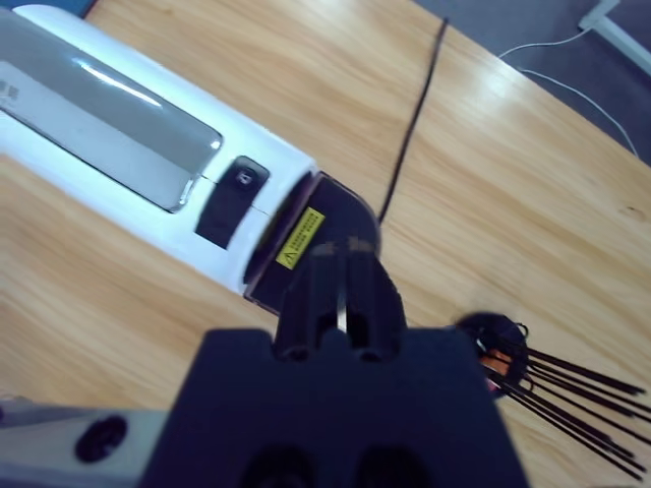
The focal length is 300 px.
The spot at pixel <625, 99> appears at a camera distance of 125.0 cm.
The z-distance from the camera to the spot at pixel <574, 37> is 124.5 cm.
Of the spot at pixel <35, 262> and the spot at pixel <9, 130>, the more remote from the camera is the spot at pixel <35, 262>.
